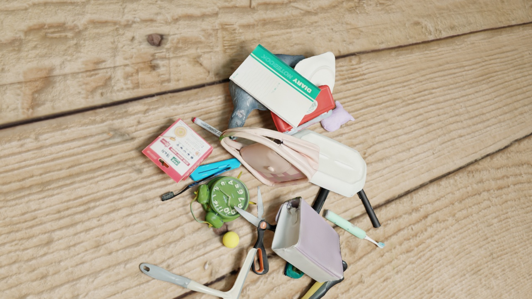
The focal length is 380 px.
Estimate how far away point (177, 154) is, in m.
0.893
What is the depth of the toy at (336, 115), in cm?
116.3
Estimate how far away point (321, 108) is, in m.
1.012
